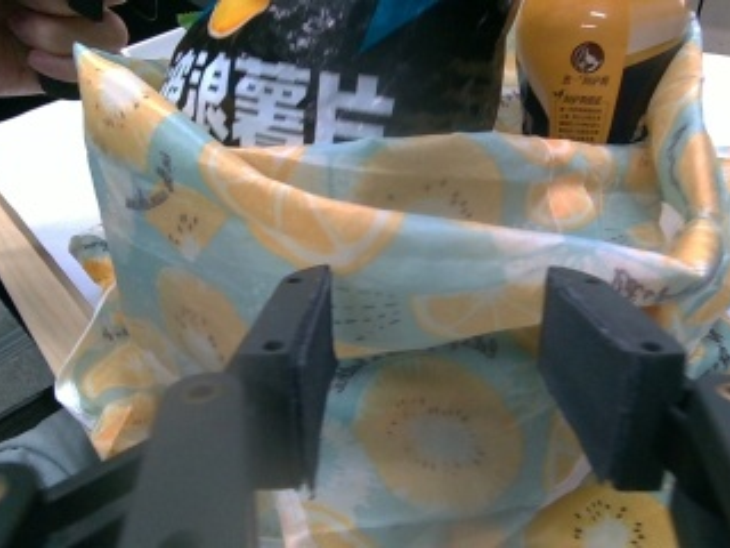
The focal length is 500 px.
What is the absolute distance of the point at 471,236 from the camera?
0.317 feet

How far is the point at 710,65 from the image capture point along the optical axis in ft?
1.30

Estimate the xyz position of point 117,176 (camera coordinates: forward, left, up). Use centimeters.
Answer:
(15.1, 7.3, 2.9)

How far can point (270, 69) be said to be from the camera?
143 mm

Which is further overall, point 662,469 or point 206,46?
point 206,46

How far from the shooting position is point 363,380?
0.12m

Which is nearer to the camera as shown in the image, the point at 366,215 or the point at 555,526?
the point at 366,215

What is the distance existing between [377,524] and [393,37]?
0.13 m

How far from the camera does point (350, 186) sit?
5.32 inches

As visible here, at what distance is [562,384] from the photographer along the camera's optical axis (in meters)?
0.09

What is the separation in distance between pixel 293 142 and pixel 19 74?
7.94 inches

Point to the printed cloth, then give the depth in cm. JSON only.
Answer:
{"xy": [436, 343], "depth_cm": 12.7}

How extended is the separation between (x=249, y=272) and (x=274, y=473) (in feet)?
0.21

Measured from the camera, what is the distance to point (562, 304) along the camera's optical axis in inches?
3.43

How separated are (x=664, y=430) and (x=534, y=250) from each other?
1.52 inches

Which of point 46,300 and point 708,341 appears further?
point 46,300

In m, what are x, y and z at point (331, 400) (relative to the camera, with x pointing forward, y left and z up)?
(0.128, 0.008, -0.033)

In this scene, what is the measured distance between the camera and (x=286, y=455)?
7.4cm
